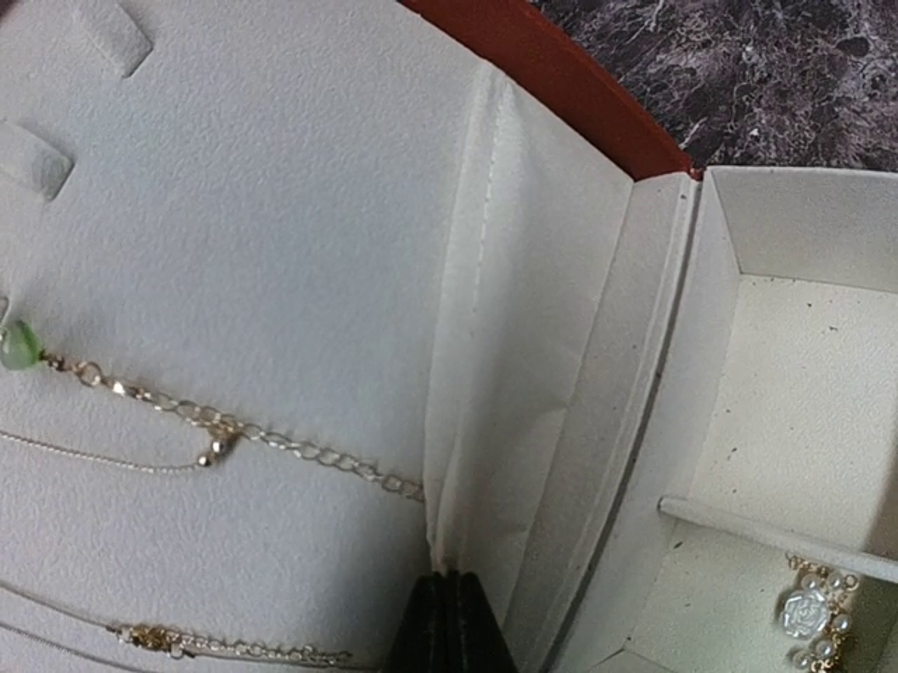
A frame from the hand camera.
(1) What's the horizontal direction, as seen in this image, that the green bead at (20, 345) should be moved to line up with the gripper?
Solution: right
(2) Is the green bead at (20, 345) positioned on the right or on the left of the earring at (811, 617), as seen in the image?
Solution: left
(3) How does the green bead at (20, 345) compare with the earring at (811, 617) in distance from the camera? Answer closer or farther.
Solution: closer
(4) what vertical direction in the picture gets the gripper away from the green bead at (20, 345), down or up?
Solution: down
